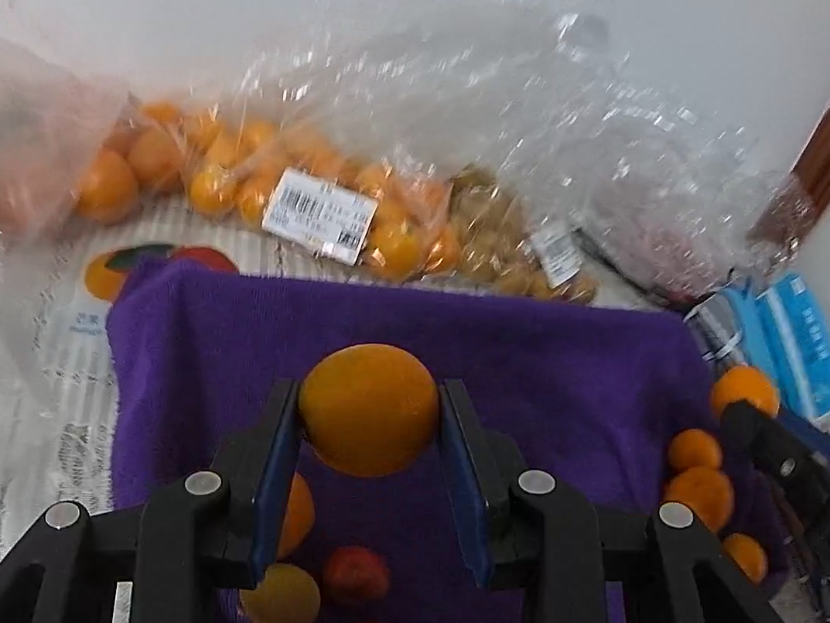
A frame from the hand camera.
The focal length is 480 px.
### From this photo, how wide is the large orange at <368, 403> in cm? Round it. Tell me briefly.
I'd put it at 3 cm.

### Out of the large orange at <368, 403> and the purple towel, which is closer in? Tell me briefly.
The large orange, by the look of it.

